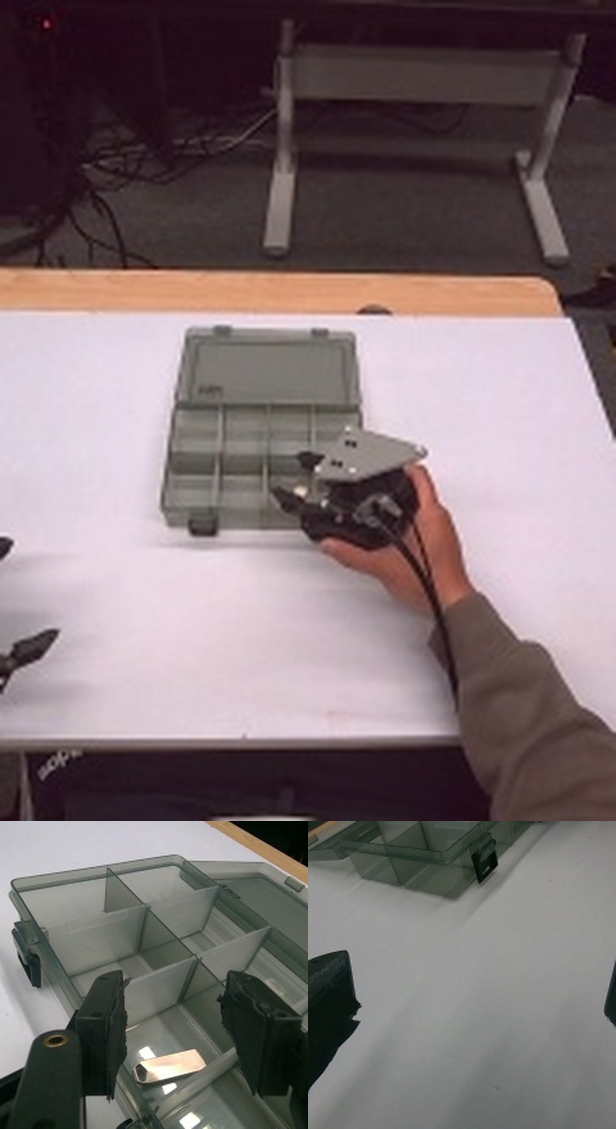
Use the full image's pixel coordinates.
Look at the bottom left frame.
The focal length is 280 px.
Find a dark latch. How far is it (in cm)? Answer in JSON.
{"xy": [31, 958], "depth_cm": 14.5}
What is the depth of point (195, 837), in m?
0.362
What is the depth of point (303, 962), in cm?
16.3
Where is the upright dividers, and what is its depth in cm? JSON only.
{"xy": [155, 986], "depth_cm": 14.2}
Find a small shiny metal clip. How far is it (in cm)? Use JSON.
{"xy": [170, 1066], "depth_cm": 14.2}
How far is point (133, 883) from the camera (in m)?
0.207
